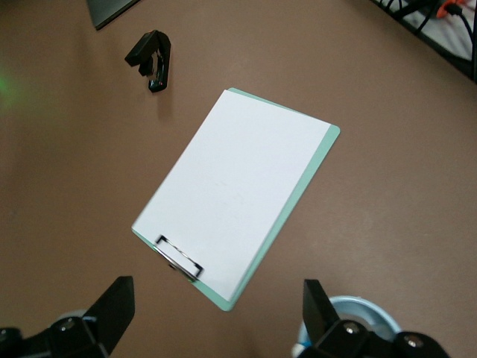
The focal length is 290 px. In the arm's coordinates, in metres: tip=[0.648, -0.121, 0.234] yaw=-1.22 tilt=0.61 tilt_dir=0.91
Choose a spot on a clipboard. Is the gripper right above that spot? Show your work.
Clipboard: at (220, 206)
Going straight down, the gripper lands at: (295, 291)
Offset right in the image ~ -0.105 m
Offset up in the image ~ 0.125 m
Image right, in the arm's axes = (cos(yaw), sin(yaw)) = (cos(-1.22), sin(-1.22)) = (0.344, -0.939)
Image up, in the arm's axes = (-sin(yaw), cos(yaw)) = (0.939, 0.344)
Move = offset right * image right + offset up * image up = -0.105 * (0.344, -0.939) + 0.125 * (0.939, 0.344) = (0.081, 0.142) m
Goal = tip + move = (0.648, -0.121) + (0.081, 0.142) = (0.729, 0.021) m
Distance to move = sqrt(0.081**2 + 0.142**2) = 0.163 m
Lined up (within 0.02 m)? 0.163 >= 0.02, so no
